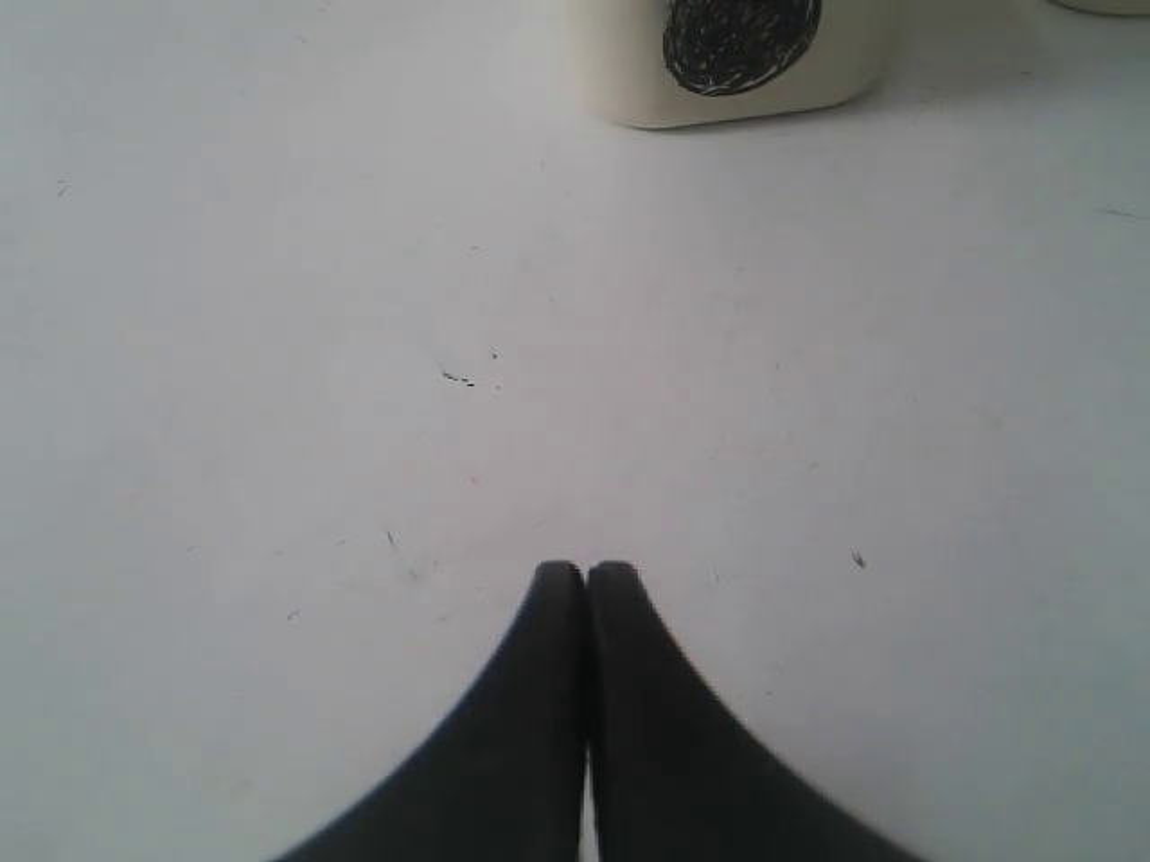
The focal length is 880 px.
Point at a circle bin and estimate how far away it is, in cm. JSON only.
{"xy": [728, 54], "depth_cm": 33.5}
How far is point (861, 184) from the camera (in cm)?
36.3
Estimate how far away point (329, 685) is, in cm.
25.3
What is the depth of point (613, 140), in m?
0.391
